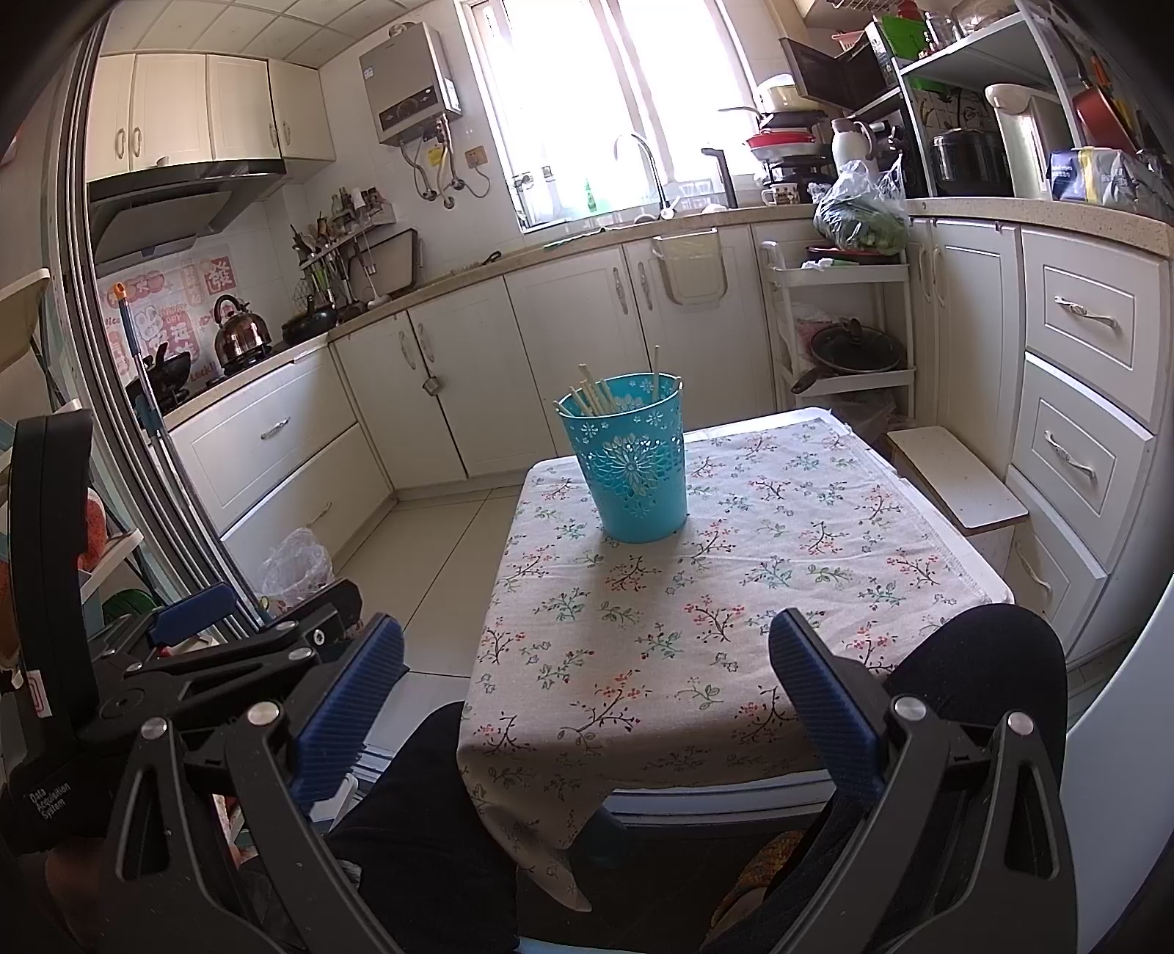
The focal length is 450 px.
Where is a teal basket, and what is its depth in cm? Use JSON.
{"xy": [629, 455], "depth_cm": 44.1}
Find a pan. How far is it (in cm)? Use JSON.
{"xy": [845, 349], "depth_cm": 104.0}
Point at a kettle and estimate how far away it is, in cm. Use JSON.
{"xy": [242, 336], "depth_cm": 124.5}
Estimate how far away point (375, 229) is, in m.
1.641
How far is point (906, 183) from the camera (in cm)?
66.3
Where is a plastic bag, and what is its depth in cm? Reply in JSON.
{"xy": [862, 213], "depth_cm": 74.0}
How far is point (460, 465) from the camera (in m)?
1.641
